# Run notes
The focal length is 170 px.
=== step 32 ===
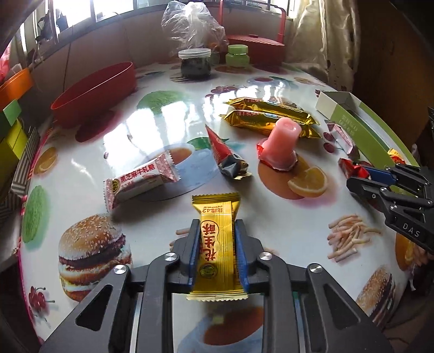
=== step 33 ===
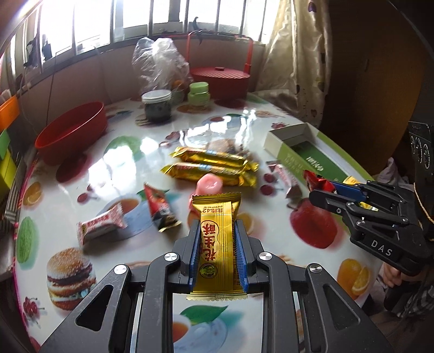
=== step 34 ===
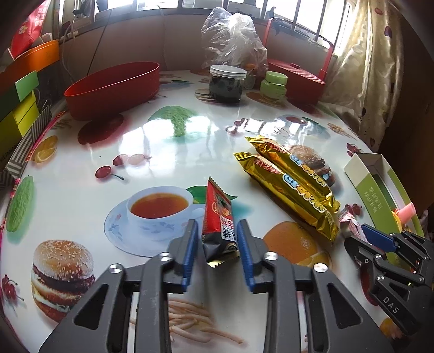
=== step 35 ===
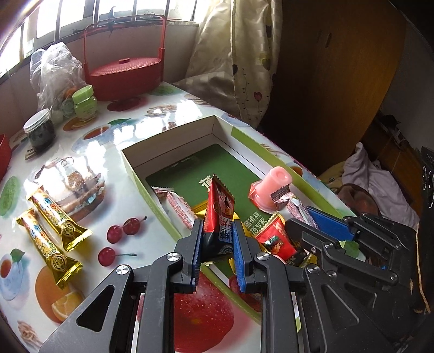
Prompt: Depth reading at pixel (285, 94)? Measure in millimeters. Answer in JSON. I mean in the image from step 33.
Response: {"answer_mm": 655}

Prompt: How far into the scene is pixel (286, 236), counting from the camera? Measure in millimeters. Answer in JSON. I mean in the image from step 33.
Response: {"answer_mm": 191}

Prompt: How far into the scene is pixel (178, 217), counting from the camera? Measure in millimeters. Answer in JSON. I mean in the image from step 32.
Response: {"answer_mm": 134}

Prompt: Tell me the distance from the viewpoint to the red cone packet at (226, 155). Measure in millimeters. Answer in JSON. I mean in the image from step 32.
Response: {"answer_mm": 137}

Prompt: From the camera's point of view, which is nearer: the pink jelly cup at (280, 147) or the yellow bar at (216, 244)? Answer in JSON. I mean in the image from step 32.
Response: {"answer": "yellow bar"}

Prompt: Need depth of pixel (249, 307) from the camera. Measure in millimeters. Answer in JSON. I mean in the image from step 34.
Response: {"answer_mm": 97}

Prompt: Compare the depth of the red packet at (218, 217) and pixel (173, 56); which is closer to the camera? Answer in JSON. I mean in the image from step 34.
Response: {"answer": "red packet at (218, 217)"}

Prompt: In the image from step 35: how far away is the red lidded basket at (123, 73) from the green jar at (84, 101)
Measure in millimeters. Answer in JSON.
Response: {"answer_mm": 114}

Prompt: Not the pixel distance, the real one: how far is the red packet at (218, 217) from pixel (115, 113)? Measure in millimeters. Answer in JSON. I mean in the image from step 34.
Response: {"answer_mm": 252}

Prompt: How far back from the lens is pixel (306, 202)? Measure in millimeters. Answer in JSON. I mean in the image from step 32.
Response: {"answer_mm": 143}

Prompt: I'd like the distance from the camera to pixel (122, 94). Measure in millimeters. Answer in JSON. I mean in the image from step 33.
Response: {"answer_mm": 463}

